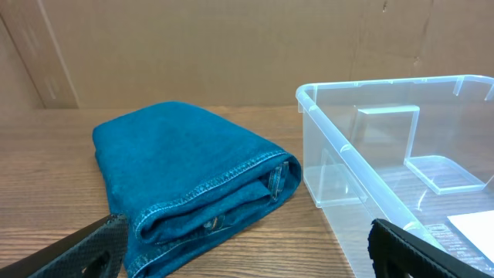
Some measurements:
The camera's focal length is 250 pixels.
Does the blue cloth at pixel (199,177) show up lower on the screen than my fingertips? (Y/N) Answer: N.
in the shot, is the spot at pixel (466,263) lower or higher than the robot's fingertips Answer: Lower.
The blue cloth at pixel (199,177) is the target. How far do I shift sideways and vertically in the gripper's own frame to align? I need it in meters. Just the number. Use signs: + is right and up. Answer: -0.05, -0.09
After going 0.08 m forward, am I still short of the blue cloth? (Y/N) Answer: Y.
